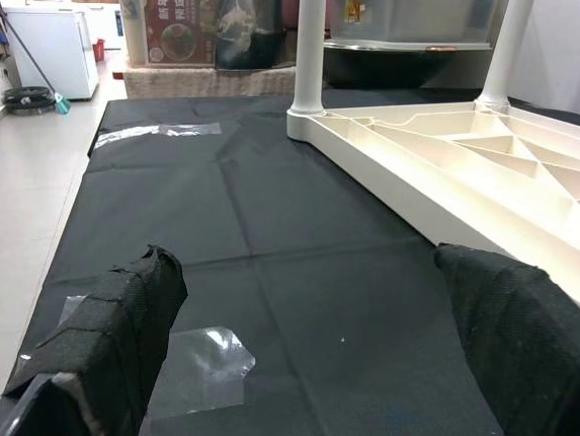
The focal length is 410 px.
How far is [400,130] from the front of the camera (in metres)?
0.534

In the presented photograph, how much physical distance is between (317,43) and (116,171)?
11.90 inches

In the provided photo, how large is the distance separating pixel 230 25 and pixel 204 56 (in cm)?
10.7

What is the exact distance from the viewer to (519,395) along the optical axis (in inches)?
2.91

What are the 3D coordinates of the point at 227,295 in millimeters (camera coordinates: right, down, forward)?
(-42, 53, 280)

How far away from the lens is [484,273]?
85 mm

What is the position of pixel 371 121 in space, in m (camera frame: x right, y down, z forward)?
(0.114, -0.133, 0.576)

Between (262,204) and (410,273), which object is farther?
(262,204)

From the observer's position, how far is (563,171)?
0.417 meters

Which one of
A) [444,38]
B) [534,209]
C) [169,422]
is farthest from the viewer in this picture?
[444,38]

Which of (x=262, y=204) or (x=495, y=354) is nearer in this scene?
(x=495, y=354)

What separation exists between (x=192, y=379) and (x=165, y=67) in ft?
3.534

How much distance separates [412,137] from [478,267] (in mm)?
465

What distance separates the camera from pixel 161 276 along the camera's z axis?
89 mm

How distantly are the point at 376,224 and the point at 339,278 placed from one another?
3.57 inches

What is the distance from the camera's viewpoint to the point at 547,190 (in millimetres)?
361

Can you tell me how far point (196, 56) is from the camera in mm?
1152

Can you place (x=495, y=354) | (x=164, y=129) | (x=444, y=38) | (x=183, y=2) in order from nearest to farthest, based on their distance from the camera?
(x=495, y=354) < (x=164, y=129) < (x=444, y=38) < (x=183, y=2)

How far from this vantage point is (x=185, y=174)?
46.1cm

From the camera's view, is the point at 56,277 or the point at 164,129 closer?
the point at 56,277

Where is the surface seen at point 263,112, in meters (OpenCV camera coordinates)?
(-0.044, -0.179, 0.707)

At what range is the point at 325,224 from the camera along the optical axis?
370mm

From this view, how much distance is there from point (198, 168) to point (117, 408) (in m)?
0.424
